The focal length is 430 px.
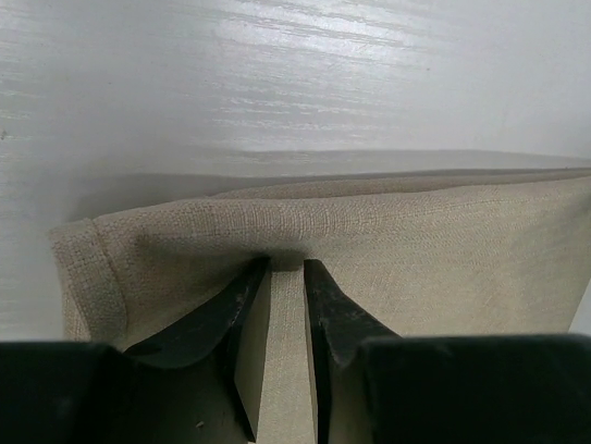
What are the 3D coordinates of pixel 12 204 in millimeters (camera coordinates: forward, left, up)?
(111, 74, 5)

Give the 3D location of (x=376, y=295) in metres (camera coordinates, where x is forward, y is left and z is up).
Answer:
(0.181, -0.034, -0.031)

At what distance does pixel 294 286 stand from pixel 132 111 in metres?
0.086

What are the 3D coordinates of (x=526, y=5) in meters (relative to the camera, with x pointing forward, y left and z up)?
(0.145, -0.081, 0.075)

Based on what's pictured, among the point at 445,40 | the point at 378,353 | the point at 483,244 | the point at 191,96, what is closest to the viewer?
the point at 378,353

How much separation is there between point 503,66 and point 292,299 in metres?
0.117

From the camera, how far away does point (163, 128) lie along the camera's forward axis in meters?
0.117

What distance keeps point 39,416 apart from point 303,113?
0.113 meters

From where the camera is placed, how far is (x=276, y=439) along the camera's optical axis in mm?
202

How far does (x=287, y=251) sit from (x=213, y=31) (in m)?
0.074

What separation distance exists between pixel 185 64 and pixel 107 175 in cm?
3.7

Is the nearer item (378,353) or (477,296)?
(378,353)

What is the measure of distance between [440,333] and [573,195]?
0.092 metres

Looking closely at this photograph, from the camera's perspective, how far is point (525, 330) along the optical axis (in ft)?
0.788

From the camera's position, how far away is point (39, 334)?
131 mm

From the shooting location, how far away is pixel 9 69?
98 millimetres

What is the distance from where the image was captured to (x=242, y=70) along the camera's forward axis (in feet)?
0.387

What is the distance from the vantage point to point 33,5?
0.094 metres

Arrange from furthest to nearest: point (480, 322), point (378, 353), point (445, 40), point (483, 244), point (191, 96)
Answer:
1. point (480, 322)
2. point (483, 244)
3. point (445, 40)
4. point (191, 96)
5. point (378, 353)

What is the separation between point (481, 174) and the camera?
0.175 metres

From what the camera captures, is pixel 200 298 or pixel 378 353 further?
pixel 200 298

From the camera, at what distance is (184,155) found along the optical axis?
4.83 inches

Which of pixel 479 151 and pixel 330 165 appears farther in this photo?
pixel 479 151
